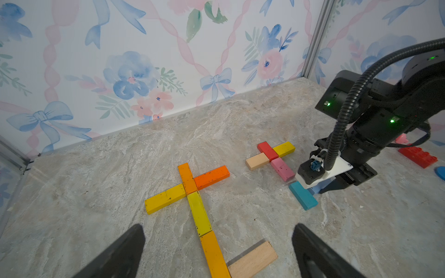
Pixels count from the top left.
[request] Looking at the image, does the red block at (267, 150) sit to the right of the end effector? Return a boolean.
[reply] true
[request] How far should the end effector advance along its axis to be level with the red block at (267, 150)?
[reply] 32.7 cm
